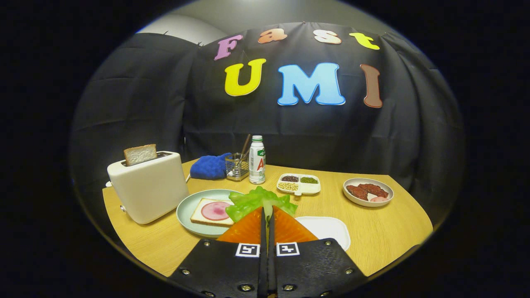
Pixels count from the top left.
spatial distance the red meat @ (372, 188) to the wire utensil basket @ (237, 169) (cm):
55.1
